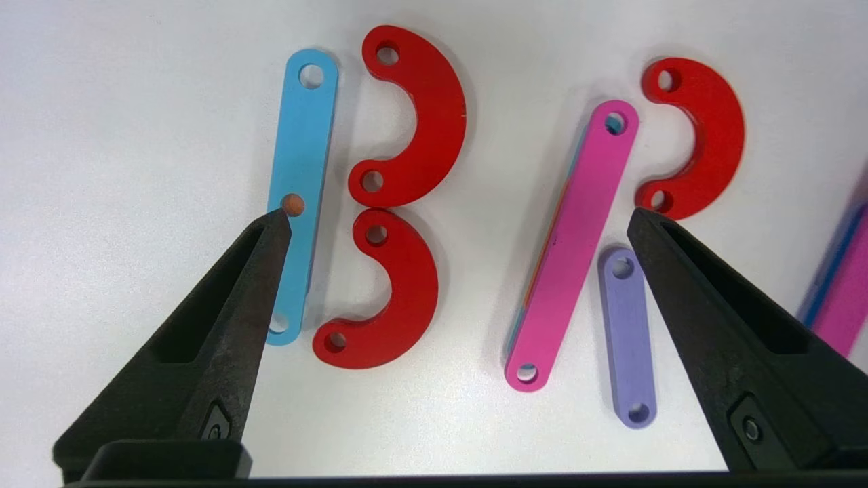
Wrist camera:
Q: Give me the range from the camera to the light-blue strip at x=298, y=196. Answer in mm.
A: Approx. 178 mm
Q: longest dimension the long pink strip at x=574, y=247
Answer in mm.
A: Approx. 132 mm
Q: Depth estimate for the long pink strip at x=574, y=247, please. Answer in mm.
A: Approx. 186 mm
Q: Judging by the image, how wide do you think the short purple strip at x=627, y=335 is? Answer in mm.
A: Approx. 20 mm
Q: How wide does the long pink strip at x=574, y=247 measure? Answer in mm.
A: Approx. 21 mm
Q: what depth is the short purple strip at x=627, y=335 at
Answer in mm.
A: Approx. 197 mm
